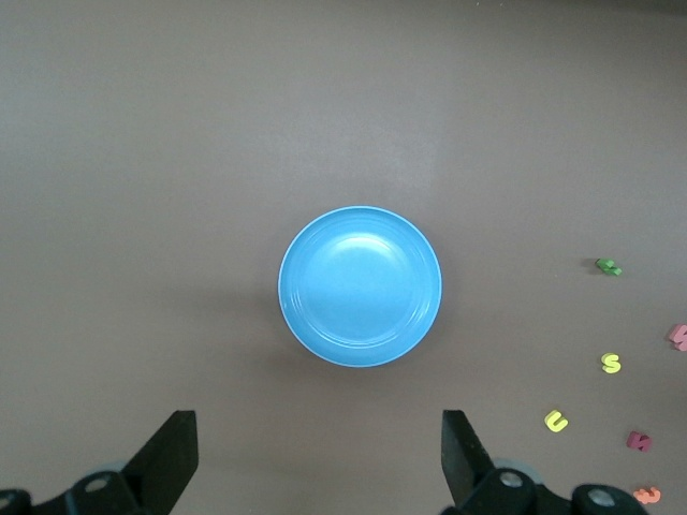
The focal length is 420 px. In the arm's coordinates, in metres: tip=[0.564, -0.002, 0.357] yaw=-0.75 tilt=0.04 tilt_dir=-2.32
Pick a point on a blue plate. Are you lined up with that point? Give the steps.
Blue plate: pixel (359, 274)
Going straight down, the gripper lands at: (338, 275)
Gap right in the picture ≈ 0.025 m
Gap up in the picture ≈ 0.001 m
Picture right, in the arm's axes = (cos(yaw), sin(yaw)) = (cos(-0.75), sin(-0.75)) = (0.732, -0.682)
Picture up, in the arm's axes = (-sin(yaw), cos(yaw)) = (0.682, 0.732)
Move = gap right × picture right + gap up × picture up = 0.025 × (0.732, -0.682) + 0.001 × (0.682, 0.732) = (0.019, -0.016) m
Target = tip + move = (0.564, -0.002) + (0.019, -0.016) = (0.583, -0.018) m
Length of the move = √(0.019² + (-0.016)²) = 0.025 m
Lined up (within 0.02 m)? 0.025 ≥ 0.02, so no
